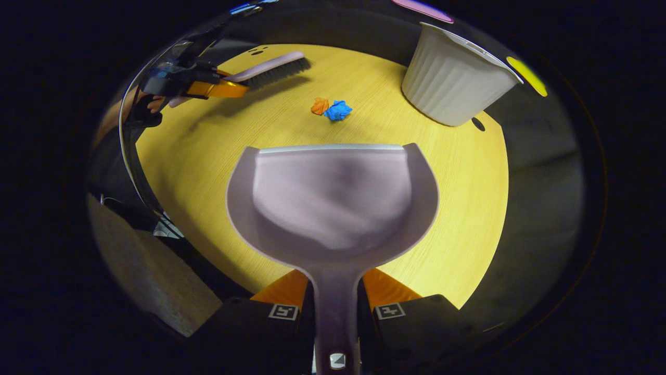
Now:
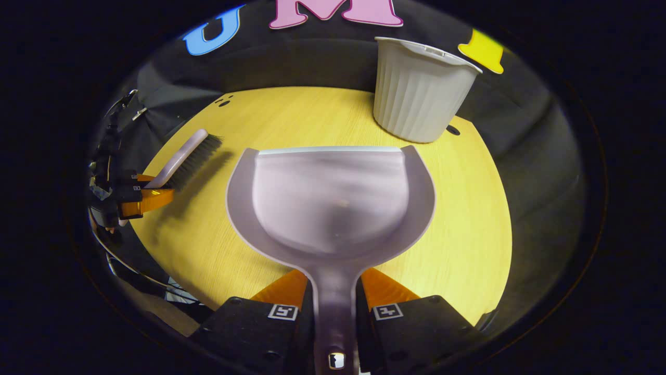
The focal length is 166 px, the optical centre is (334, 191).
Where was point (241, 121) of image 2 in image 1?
hidden
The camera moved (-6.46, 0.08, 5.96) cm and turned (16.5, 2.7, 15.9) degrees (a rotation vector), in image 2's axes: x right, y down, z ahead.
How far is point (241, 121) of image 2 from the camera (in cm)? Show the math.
In image 1: hidden, so can't triangulate
Estimated depth ≈ 35.4 cm
